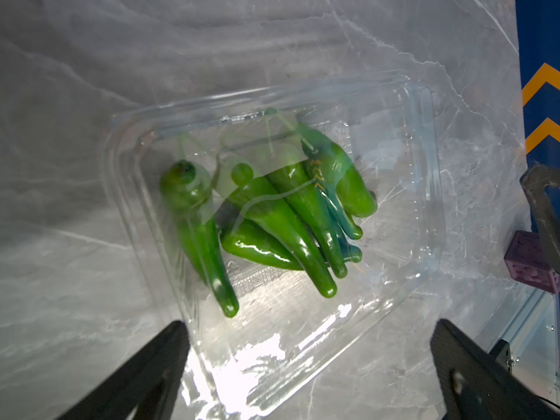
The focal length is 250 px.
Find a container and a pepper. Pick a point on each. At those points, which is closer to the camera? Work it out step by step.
Container: pixel (258, 353), depth ~ 18.9 cm
Pepper: pixel (191, 180), depth ~ 13.5 cm
Compare the depths: 13.5 < 18.9
Closer to the camera: pepper
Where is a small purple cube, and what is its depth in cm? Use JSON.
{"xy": [528, 267], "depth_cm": 36.4}
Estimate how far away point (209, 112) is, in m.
0.16
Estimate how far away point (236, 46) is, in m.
0.16
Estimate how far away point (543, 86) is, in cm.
41.5
